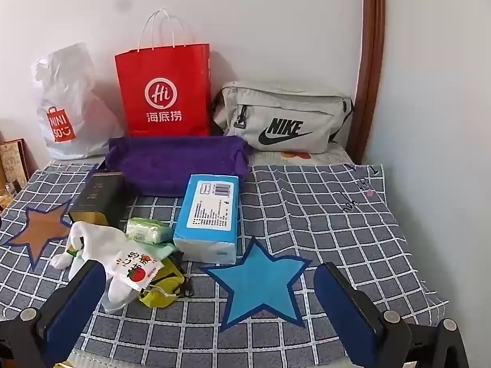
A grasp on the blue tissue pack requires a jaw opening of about 9 cm.
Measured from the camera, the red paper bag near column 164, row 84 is 57 cm away.
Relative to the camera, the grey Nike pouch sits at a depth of 59 cm.
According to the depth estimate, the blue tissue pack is 35 cm from the camera.
